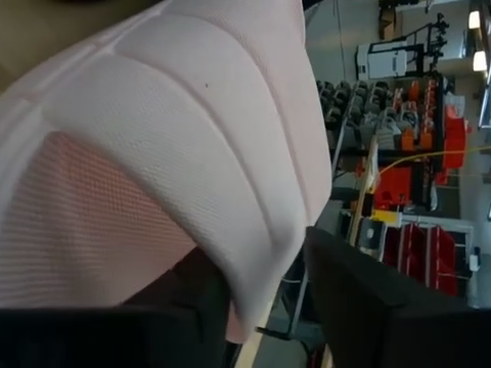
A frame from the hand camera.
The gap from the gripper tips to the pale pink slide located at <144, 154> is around 5.2 cm.
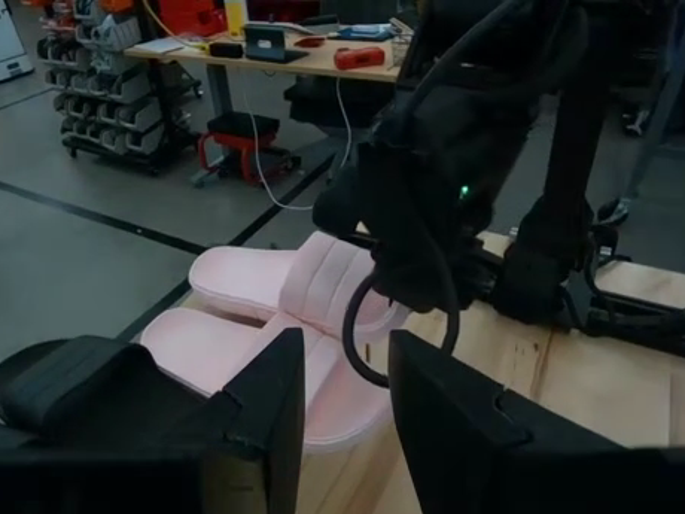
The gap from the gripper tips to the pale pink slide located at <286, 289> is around 36.0 cm.
